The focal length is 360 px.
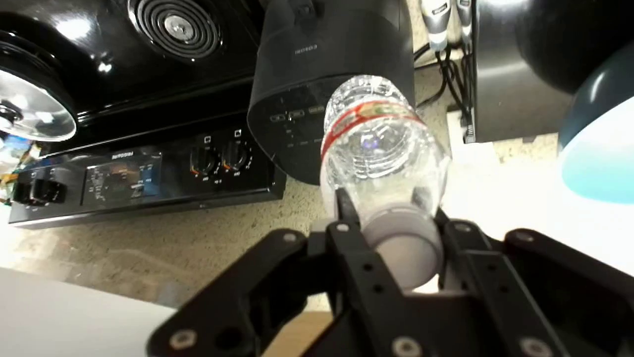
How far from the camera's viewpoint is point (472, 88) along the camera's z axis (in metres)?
0.505

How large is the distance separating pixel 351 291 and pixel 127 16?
754 millimetres

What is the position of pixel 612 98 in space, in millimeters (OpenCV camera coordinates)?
(277, -76, 344)

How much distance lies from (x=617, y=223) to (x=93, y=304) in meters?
0.673

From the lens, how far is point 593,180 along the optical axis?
1.528 feet

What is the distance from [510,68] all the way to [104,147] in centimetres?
94.5

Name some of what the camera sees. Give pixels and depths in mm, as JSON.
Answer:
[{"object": "pale cap", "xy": [411, 258], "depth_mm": 129}]

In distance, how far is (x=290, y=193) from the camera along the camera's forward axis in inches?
30.88

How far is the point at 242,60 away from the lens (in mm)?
740

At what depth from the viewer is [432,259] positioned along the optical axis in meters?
0.130

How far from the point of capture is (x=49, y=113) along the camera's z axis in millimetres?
837

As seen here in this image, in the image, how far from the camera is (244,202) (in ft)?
2.490

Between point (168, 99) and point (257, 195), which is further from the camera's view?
point (168, 99)

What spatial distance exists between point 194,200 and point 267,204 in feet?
0.509

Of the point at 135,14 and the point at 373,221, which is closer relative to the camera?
the point at 373,221

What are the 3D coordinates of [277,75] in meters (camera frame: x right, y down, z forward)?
(-0.059, -0.146, 0.509)

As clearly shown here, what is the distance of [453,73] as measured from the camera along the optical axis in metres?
0.716

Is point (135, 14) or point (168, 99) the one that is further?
point (168, 99)
